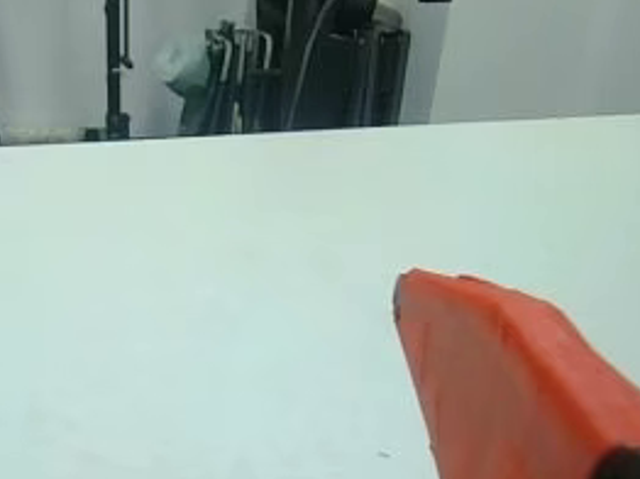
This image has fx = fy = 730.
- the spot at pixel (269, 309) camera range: 33.6cm.
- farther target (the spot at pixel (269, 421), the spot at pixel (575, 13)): The spot at pixel (575, 13).
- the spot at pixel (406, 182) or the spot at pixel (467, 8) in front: The spot at pixel (406, 182).
